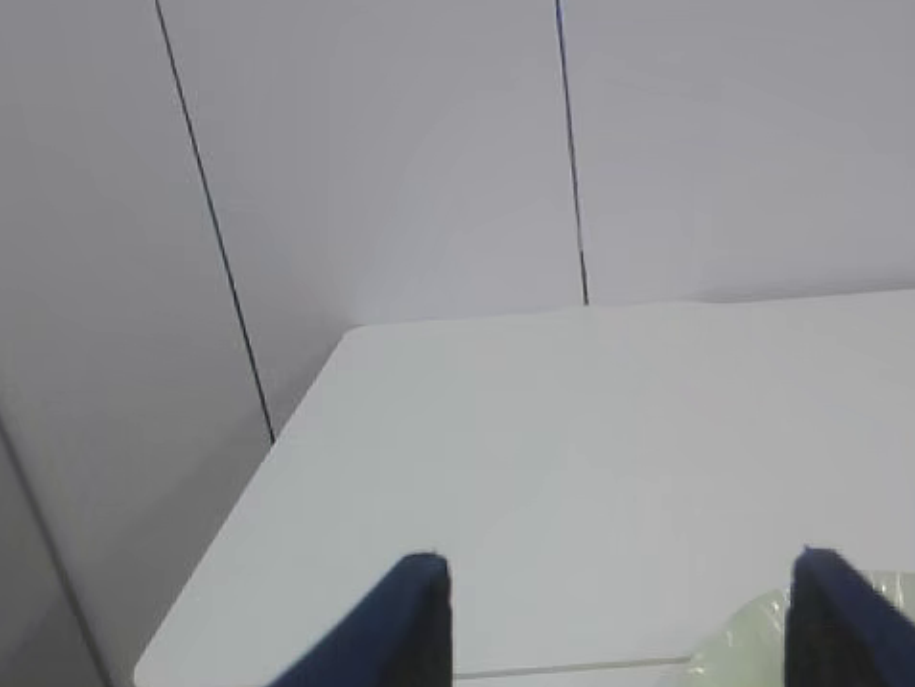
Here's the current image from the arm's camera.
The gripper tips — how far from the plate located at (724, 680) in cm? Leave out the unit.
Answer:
39.0
